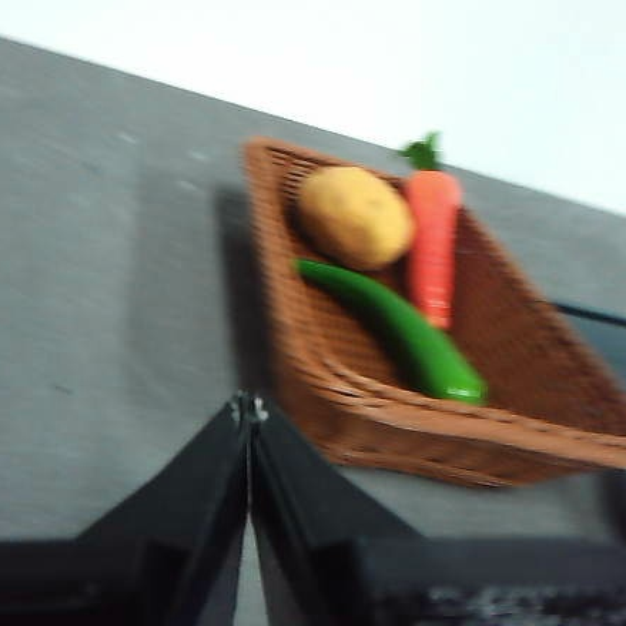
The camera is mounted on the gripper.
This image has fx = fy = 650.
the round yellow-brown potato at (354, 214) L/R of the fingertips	Right
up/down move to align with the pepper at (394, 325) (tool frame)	Down by 8.2 centimetres
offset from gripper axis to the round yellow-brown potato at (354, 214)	Right by 6.9 centimetres, down by 3.6 centimetres
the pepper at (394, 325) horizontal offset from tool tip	Right by 8.3 centimetres
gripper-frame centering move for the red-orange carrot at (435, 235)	Right by 12.9 centimetres, down by 5.6 centimetres
